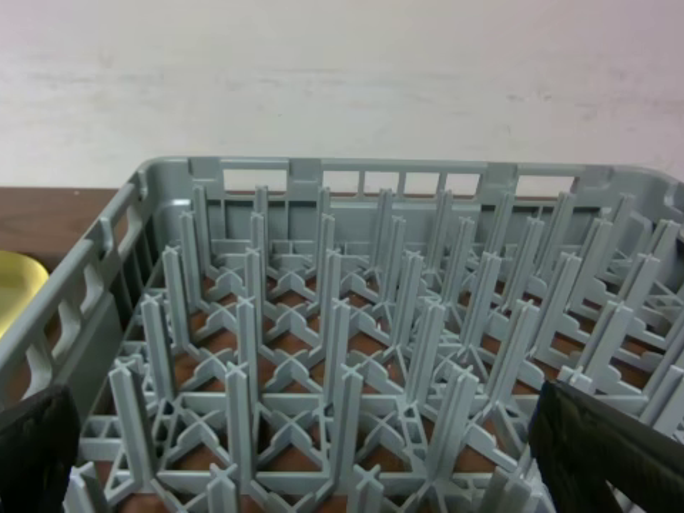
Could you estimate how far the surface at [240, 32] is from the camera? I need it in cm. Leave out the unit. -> 50.3
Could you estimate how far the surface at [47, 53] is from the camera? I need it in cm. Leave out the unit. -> 49.3
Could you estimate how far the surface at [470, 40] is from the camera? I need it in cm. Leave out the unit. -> 53.2
